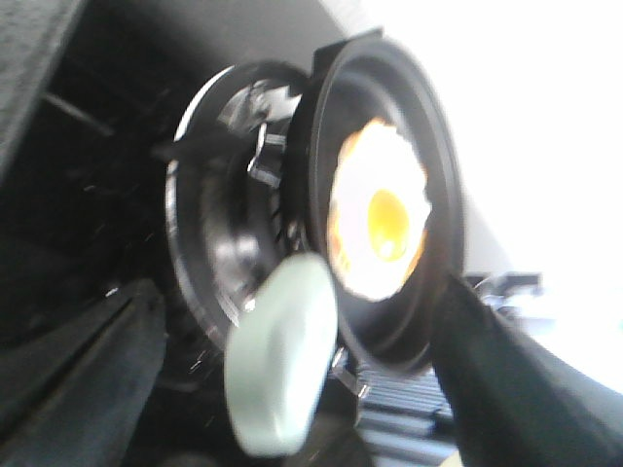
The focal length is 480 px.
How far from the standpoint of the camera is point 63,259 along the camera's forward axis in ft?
0.63

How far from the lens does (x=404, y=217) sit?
0.28 meters

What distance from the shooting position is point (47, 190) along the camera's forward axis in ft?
0.62

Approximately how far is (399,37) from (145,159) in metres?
0.36

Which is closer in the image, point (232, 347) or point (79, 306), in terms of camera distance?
point (232, 347)

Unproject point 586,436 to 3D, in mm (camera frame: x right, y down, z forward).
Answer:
(38, 31, 67)

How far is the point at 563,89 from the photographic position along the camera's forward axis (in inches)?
20.98

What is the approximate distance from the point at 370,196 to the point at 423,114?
75 mm

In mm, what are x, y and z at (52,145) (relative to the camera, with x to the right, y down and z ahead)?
(-104, -27, 193)

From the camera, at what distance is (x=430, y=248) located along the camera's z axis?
0.30 m

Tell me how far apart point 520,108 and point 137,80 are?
0.48 metres

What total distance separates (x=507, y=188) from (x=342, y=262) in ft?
1.96

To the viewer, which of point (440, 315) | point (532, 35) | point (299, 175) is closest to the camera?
point (440, 315)

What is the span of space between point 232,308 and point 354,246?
72 mm

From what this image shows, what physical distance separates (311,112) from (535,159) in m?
0.56

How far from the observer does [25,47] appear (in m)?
0.19

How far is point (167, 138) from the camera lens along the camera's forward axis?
23.9 cm

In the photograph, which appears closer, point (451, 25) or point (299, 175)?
point (299, 175)

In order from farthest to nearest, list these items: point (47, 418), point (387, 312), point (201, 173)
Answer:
point (387, 312), point (201, 173), point (47, 418)

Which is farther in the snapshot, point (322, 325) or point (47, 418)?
point (322, 325)

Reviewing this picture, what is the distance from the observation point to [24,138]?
18.5 cm

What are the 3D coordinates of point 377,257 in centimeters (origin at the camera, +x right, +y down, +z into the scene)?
(3.4, 2.4, 24.9)

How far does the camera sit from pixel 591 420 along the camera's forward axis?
0.07 meters
